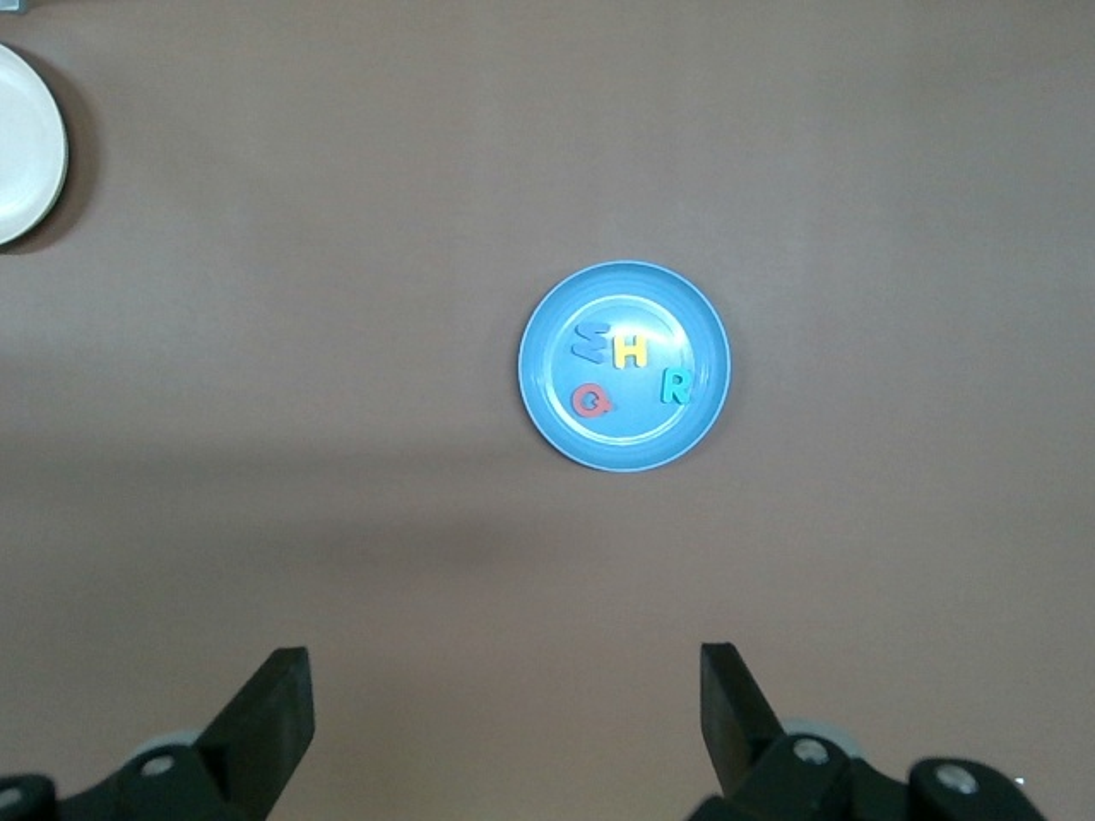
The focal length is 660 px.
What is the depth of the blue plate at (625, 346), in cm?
61.9
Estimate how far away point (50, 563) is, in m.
0.674
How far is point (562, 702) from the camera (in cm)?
67.1
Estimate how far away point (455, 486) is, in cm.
65.7
